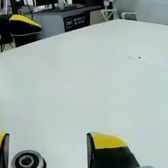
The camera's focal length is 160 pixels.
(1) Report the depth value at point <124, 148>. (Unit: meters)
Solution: Somewhere near 0.086 m.
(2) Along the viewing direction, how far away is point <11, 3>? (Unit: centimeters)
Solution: I'd say 71.9 cm.
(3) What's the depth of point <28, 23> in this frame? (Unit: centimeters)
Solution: Close to 19.4 cm.
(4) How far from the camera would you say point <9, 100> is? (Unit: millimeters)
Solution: Depth: 310 mm.
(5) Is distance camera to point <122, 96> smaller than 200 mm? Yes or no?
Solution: No
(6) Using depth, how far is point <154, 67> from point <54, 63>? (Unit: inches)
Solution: I'd say 11.6 in.
